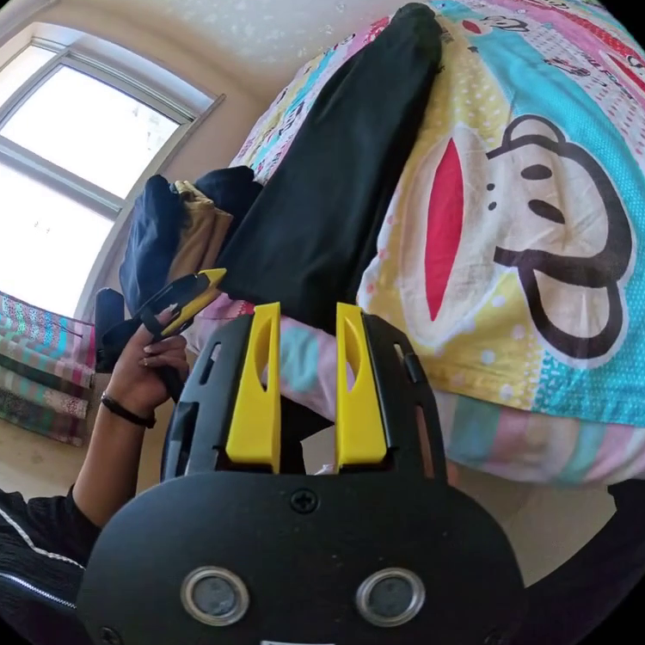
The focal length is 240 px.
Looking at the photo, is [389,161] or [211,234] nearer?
[389,161]

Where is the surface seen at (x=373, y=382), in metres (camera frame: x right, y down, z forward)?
(0.018, 0.021, 0.081)

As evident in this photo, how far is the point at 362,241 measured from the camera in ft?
0.75

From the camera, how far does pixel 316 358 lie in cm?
23.8

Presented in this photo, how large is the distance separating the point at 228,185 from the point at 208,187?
62 mm

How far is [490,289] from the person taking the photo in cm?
13.5

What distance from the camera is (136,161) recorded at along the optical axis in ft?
3.47

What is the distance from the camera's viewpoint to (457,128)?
194mm

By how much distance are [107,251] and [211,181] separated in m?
1.04

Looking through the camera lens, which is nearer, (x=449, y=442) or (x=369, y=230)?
(x=449, y=442)

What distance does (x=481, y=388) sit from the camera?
0.432 feet

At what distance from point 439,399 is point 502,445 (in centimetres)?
5.7

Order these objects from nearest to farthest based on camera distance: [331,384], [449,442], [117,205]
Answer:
[449,442] → [331,384] → [117,205]

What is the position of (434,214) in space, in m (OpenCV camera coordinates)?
(0.100, -0.093, 0.186)

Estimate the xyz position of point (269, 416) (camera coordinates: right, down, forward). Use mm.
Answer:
(-16, 28, 68)

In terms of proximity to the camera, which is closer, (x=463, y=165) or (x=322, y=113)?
(x=463, y=165)

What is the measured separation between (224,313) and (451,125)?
0.43 m

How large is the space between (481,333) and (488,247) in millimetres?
63

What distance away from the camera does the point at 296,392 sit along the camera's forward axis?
0.875 ft

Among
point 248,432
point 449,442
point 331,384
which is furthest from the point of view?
point 331,384

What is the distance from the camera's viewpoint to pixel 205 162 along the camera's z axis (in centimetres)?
121.0

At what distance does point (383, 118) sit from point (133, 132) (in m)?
1.83

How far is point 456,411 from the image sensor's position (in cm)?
14.6
